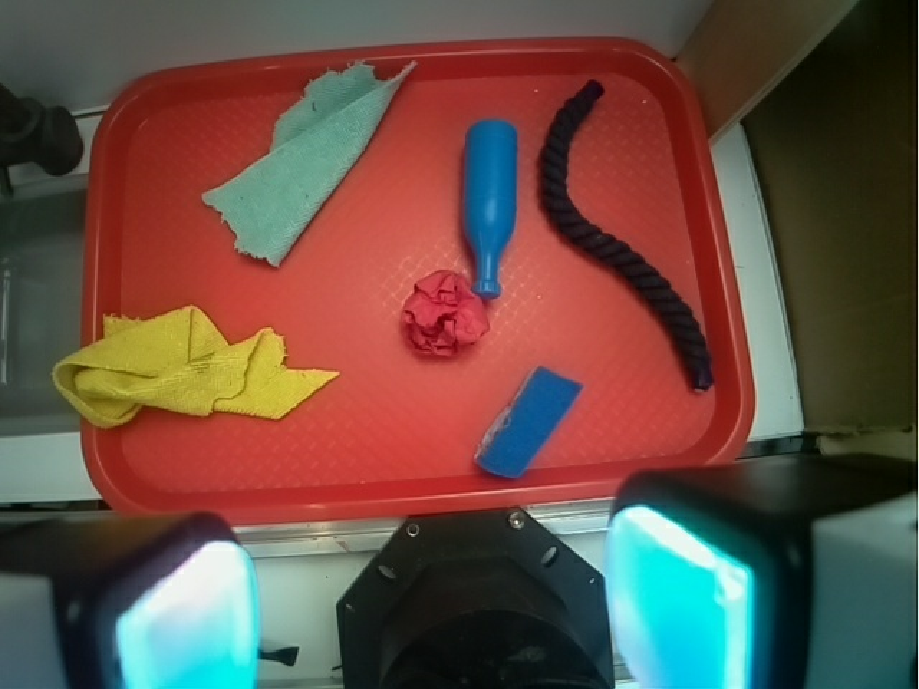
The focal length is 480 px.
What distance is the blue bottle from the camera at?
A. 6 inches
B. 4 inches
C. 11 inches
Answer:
C
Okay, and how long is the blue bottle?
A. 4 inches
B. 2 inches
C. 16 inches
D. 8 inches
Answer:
A
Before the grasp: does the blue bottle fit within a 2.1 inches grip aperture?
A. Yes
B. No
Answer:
A
